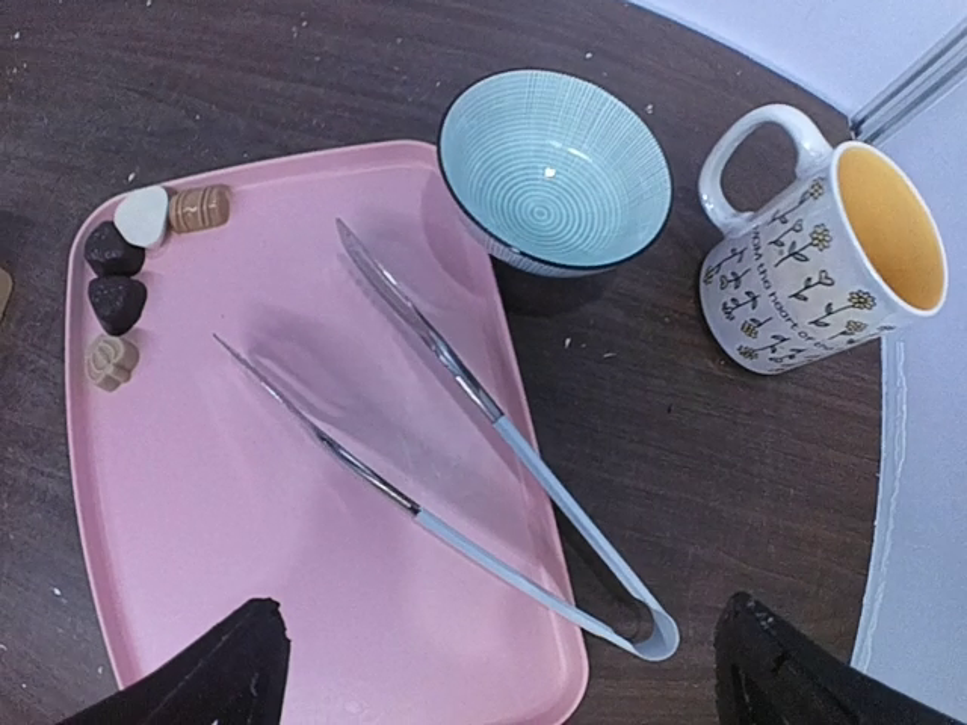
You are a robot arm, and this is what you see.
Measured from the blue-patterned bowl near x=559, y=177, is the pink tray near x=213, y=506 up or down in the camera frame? down
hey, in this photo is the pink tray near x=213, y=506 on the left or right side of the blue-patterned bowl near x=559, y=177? left
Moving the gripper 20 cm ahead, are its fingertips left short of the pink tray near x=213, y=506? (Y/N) N
